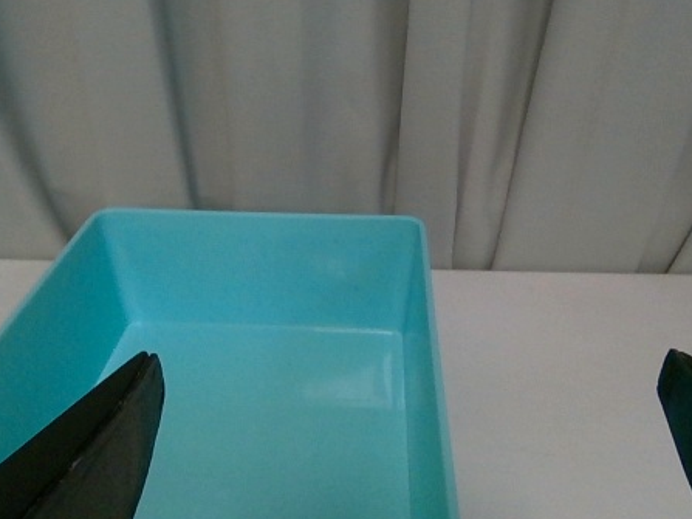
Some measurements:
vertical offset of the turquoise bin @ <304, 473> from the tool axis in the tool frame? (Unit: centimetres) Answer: down: 25.0 cm
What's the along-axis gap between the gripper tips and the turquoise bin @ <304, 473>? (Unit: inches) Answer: 6.9 in
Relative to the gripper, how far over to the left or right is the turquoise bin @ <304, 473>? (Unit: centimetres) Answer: left: 3.4 cm
